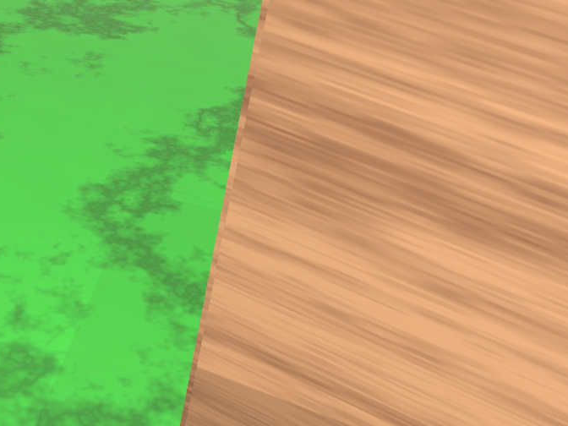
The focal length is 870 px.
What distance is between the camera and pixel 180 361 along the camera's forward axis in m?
0.722

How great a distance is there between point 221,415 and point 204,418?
0.045 feet

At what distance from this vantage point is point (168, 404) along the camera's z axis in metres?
0.677

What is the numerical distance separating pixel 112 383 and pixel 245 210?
0.286 metres

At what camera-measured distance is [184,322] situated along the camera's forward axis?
76.6 centimetres

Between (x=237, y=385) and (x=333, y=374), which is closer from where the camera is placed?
(x=333, y=374)

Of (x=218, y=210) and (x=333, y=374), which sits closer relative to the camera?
(x=333, y=374)

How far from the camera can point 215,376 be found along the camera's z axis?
1.697ft

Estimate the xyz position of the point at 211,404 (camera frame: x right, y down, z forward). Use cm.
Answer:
(-4.4, 11.6, 52.8)

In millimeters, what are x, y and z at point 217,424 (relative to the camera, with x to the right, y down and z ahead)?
(-41, 129, 533)

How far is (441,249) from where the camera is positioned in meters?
0.421

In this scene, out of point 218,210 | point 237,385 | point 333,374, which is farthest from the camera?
point 218,210

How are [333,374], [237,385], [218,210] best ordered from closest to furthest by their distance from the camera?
[333,374] → [237,385] → [218,210]

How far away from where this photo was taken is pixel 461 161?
1.309 ft

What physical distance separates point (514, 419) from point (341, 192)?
0.143 metres

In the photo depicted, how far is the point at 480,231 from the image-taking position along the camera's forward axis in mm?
409

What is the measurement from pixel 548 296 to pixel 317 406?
0.152 meters

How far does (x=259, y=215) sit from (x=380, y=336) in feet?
0.292

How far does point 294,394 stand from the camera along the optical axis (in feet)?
1.629

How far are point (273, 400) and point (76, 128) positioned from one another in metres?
0.619

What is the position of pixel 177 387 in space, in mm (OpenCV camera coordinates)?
(-85, 140, 695)

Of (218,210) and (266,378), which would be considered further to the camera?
(218,210)

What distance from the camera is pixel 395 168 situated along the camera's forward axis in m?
0.414
